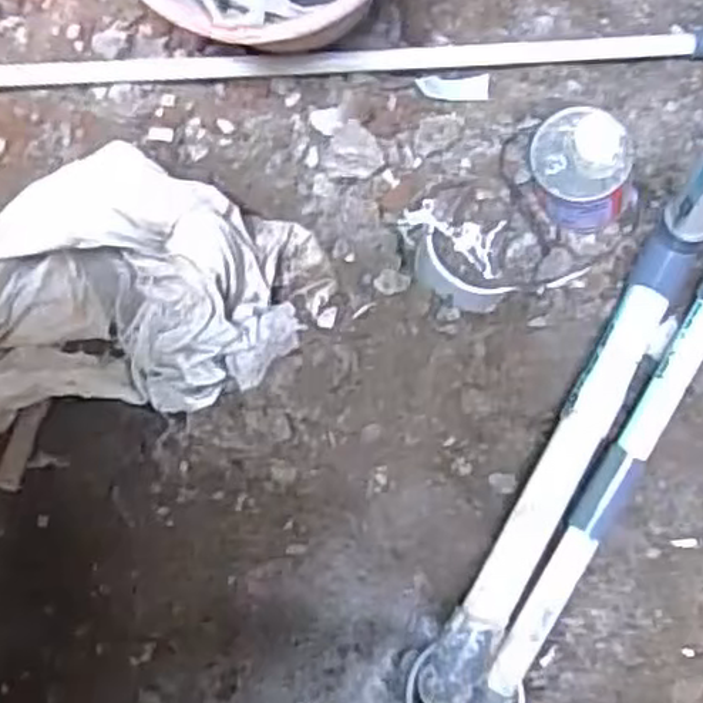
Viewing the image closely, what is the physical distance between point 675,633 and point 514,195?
1.567ft

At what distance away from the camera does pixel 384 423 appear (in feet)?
3.238

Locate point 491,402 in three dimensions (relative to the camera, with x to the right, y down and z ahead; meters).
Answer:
(0.148, 0.052, 0.996)

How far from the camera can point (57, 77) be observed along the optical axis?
1.047 metres

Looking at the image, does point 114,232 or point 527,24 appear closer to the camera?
point 114,232

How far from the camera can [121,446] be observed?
0.981 meters

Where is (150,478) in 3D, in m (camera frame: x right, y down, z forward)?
(-0.198, 0.124, 0.974)

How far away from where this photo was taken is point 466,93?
1.045 m

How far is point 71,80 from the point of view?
1.047m

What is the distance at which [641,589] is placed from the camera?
98.5 centimetres

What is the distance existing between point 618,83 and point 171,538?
673 mm

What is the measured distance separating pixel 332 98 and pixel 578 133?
281 millimetres

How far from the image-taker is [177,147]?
104.8cm

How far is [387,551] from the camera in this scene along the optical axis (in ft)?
3.279

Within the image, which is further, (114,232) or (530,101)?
(530,101)

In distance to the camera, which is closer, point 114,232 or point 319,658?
point 114,232

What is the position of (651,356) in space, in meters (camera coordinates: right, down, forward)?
(0.304, 0.005, 0.946)

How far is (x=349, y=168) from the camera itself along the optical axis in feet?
3.327

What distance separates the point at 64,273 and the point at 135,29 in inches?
12.51

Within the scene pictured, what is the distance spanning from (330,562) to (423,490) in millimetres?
118

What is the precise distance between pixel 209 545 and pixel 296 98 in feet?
1.571
